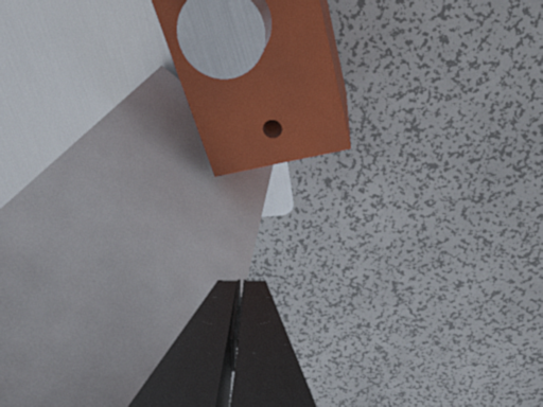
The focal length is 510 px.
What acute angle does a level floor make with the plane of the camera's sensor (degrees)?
30 deg
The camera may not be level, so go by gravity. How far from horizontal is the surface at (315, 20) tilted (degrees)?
0 deg
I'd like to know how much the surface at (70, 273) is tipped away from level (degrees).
90 deg
